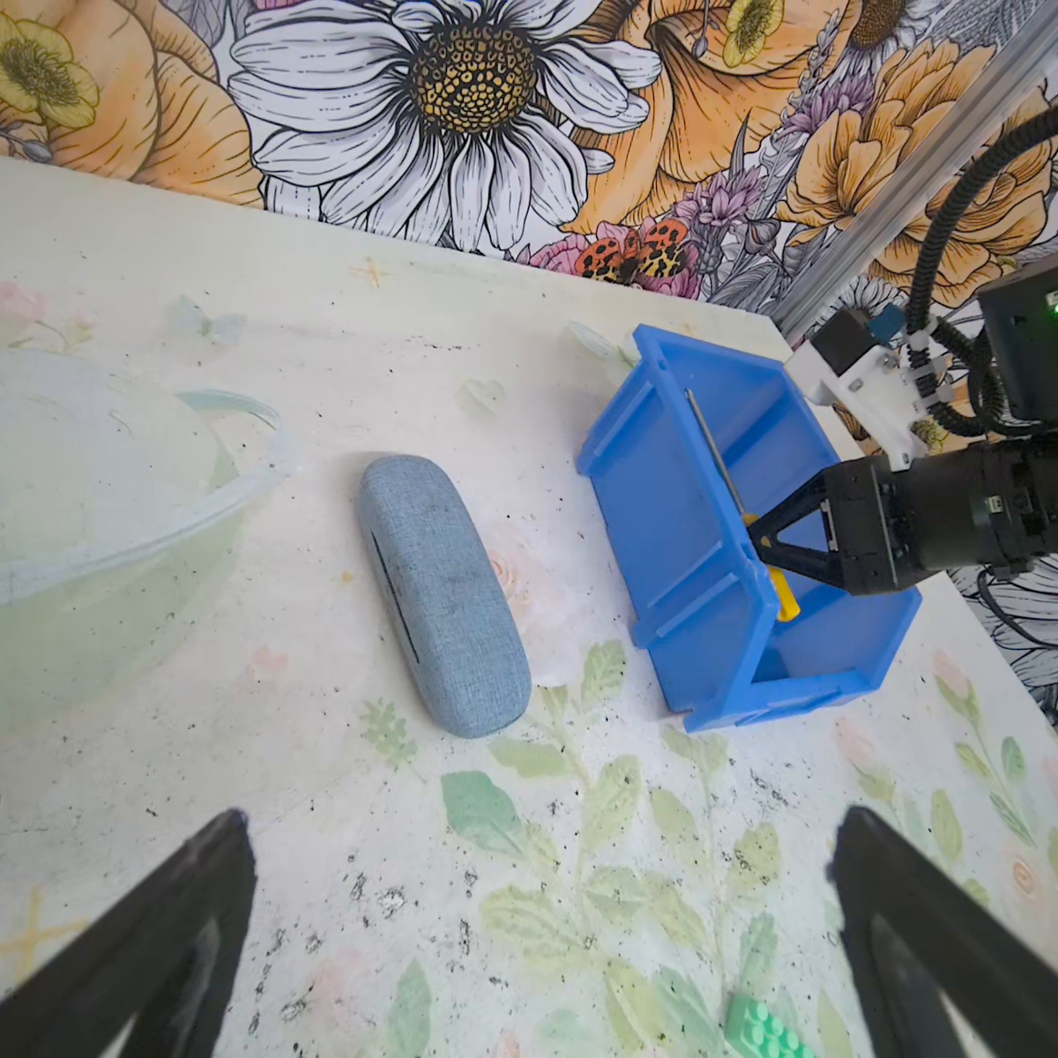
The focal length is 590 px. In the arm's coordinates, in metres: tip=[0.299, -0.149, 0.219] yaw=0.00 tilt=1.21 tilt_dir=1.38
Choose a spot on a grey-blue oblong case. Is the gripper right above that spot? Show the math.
Grey-blue oblong case: pixel (454, 622)
Spot straight below the gripper: (317, 977)
Error right in the image: about 0.030 m
Error up in the image: about 0.137 m
Image right, in the arm's axes = (cos(yaw), sin(yaw)) = (cos(0.00), sin(0.00)) = (1.000, 0.000)
Image up, in the arm's axes = (-sin(yaw), cos(yaw)) = (0.000, 1.000)
Move = error right * image right + error up * image up = 0.030 * (1.000, 0.000) + 0.137 * (0.000, 1.000) = (0.030, 0.137) m
Target = tip + move = (0.299, -0.149) + (0.030, 0.137) = (0.329, -0.012) m
Length of the move = sqrt(0.030^2 + 0.137^2) = 0.140 m
Lined up (within 0.02 m)? 0.140 >= 0.02, so no
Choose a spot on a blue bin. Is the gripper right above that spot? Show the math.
Blue bin: pixel (741, 666)
Spot straight below the gripper: (317, 977)
Error right in the image: about 0.181 m
Error up in the image: about 0.126 m
Image right, in the arm's axes = (cos(yaw), sin(yaw)) = (cos(0.00), sin(0.00)) = (1.000, 0.000)
Image up, in the arm's axes = (-sin(yaw), cos(yaw)) = (0.000, 1.000)
Move = error right * image right + error up * image up = 0.181 * (1.000, 0.000) + 0.126 * (0.000, 1.000) = (0.181, 0.126) m
Target = tip + move = (0.299, -0.149) + (0.181, 0.126) = (0.480, -0.023) m
Length of the move = sqrt(0.181^2 + 0.126^2) = 0.221 m
Lined up (within 0.02 m)? 0.221 >= 0.02, so no
